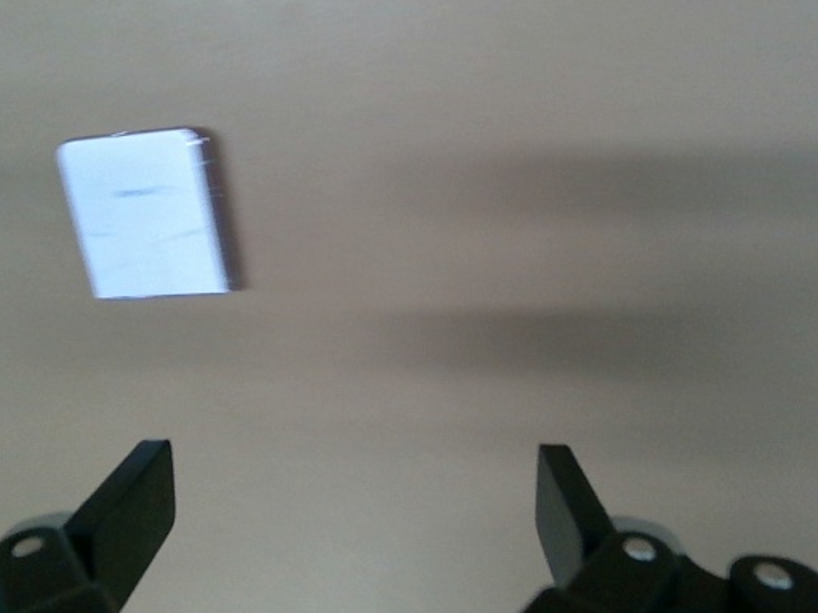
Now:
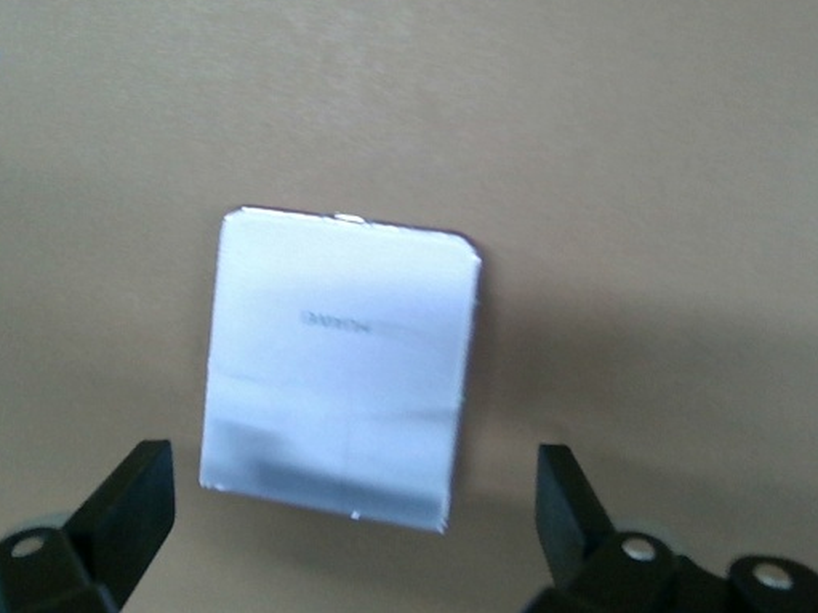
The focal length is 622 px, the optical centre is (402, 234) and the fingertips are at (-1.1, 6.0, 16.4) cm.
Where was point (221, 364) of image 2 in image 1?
[86, 230]
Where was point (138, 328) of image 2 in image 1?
[45, 225]
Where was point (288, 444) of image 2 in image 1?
[131, 264]
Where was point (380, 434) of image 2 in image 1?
[174, 248]
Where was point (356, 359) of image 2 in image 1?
[149, 210]
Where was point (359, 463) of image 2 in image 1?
[169, 266]
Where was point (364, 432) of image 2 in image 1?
[166, 249]
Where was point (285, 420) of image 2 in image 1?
[125, 252]
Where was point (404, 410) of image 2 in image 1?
[181, 232]
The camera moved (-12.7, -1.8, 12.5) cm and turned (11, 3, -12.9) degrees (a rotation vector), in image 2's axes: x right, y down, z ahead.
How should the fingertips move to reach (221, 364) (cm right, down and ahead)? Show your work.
In image 1: (86, 230)
Lens distortion: small
With the camera's turn undone = (86, 230) rotated by (-11, -3, 12.9) degrees = (38, 274)
Shift in x = 38 - 221 = -183 px
Pixels from centre = 38 - 402 = -364 px
Depth = (focal length * move right - pixels from centre * move ahead) / shift = (622 * (-12.7) - (-364) * 12.5) / (-183) = (-7899.4 - (-4550)) / (-183) = -3349.4 / (-183) = 18.3 cm
Right of the camera = (x - centre x) * depth / focal length = (221 - 402) * 18.3 / 622 = -5.3 cm
Down from the camera = (y - centre y) * depth / focal length = (364 - 234) * 18.3 / 622 = 3.8 cm
Offset = (right, down, depth) - fingertips = (-5.3, 3.8, 18.3) - (-1.1, 6.0, 16.4) = (-4.2, -2.2, 1.9) cm
Between the fingers? no
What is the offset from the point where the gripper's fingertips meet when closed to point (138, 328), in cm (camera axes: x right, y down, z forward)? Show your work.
In image 1: (45, 225)
Lens distortion: small
With the camera's turn undone = (45, 225) rotated by (-11, -3, 12.9) degrees = (-3, 259)
Shift in x = -3 - 138 = -141 px
Pixels from centre = -3 - 402 = -405 px
Depth = (focal length * move right - pixels from centre * move ahead) / shift = (622 * (-12.7) - (-405) * 12.5) / (-141) = (-7899.4 - (-5062.5)) / (-141) = -2836.9 / (-141) = 20.1 cm
Right of the camera = (x - centre x) * depth / focal length = (138 - 402) * 20.1 / 622 = -8.5 cm
Down from the camera = (y - centre y) * depth / focal length = (328 - 234) * 20.1 / 622 = 3.0 cm
Offset = (right, down, depth) - fingertips = (-8.5, 3.0, 20.1) - (-1.1, 6.0, 16.4) = (-7.4, -3.0, 3.7) cm
Between the fingers? no
